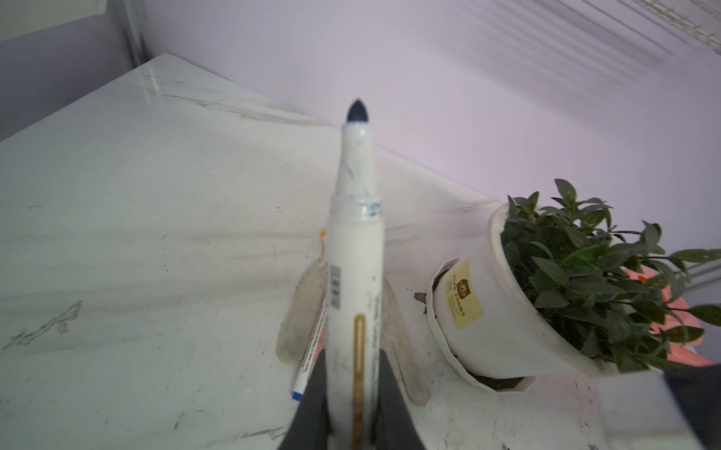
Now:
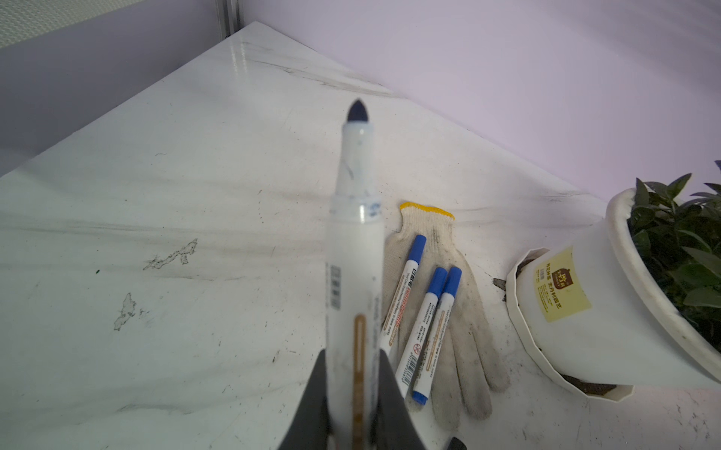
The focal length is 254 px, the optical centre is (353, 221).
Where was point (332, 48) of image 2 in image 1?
[250, 79]
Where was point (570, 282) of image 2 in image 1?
[468, 292]
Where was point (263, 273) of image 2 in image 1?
[166, 327]
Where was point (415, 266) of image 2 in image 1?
hidden
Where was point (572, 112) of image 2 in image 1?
[471, 134]
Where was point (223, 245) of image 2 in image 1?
[115, 303]
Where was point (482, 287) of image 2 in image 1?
[404, 304]
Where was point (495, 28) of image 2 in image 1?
[397, 63]
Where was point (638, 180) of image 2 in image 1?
[509, 197]
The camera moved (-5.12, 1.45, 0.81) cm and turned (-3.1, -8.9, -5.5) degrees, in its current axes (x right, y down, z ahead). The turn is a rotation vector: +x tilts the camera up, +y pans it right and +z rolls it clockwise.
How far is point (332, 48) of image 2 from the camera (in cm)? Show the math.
Match in image 1: (250, 79)
Lens distortion: small, but non-square pixels can throw off triangulation
Depth ≈ 45.8 cm
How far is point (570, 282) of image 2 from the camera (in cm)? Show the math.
Match in image 1: (468, 292)
Lens distortion: small
With the camera's turn undone = (468, 292) rotated by (3.1, 8.9, 5.5) degrees = (510, 296)
Disparity in x = 510 − 570 = -60 px
Pixels from centre = 510 − 353 = 157 px
Depth = (focal length × move right − pixels from centre × move ahead) / disparity = (254 × (-5.12) − 157 × 0.81) / (-60) = (-1300.48 − 127.17) / (-60) = -1427.65 / (-60) = 23.8 cm
